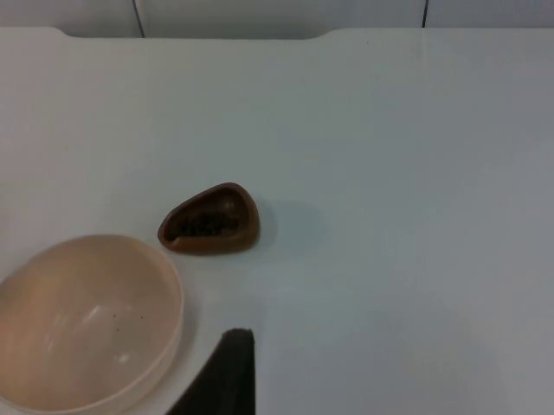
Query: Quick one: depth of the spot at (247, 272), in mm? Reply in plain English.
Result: The estimated depth of the spot at (247, 272) from the camera is 473 mm.
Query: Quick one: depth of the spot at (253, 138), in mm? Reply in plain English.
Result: The estimated depth of the spot at (253, 138) from the camera is 594 mm.
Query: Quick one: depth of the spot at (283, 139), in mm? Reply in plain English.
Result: The estimated depth of the spot at (283, 139) from the camera is 589 mm.
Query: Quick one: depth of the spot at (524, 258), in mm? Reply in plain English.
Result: The estimated depth of the spot at (524, 258) from the camera is 463 mm.
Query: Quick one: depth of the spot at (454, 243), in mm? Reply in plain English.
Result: The estimated depth of the spot at (454, 243) from the camera is 478 mm.
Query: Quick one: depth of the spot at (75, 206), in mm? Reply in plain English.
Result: The estimated depth of the spot at (75, 206) from the camera is 543 mm.
